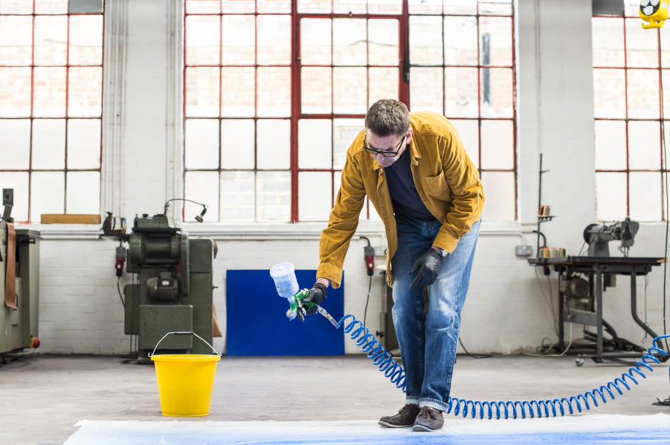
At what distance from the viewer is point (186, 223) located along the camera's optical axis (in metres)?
6.14

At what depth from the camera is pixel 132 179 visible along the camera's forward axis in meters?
6.10

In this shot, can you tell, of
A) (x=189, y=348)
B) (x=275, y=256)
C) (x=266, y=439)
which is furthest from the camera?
(x=275, y=256)

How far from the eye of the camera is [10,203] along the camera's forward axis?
5.13 m

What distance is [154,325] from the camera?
5.07 m

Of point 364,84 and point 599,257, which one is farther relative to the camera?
point 364,84

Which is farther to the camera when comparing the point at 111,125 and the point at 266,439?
the point at 111,125

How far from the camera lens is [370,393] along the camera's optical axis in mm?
3767

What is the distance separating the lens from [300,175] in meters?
6.28

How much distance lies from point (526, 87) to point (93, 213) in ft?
12.5

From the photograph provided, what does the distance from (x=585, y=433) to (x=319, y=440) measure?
900mm

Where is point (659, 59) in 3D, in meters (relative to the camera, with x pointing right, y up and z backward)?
(2.87, 1.44, -6.55)

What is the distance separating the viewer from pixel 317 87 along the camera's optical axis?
249 inches

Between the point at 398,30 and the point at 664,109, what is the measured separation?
2448 millimetres

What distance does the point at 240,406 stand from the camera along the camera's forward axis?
3.32m

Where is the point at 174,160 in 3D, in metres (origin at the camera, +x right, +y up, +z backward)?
(-1.34, 0.52, -6.15)

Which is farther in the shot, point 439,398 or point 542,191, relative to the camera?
point 542,191

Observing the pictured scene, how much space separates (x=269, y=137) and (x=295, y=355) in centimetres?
184

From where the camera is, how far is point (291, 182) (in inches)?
247

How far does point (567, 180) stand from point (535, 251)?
2.21 ft

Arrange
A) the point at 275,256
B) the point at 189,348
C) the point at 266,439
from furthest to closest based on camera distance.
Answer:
the point at 275,256, the point at 189,348, the point at 266,439

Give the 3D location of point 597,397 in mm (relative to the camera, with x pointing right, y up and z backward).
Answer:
(1274, -850, -3574)

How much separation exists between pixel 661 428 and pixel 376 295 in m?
3.66
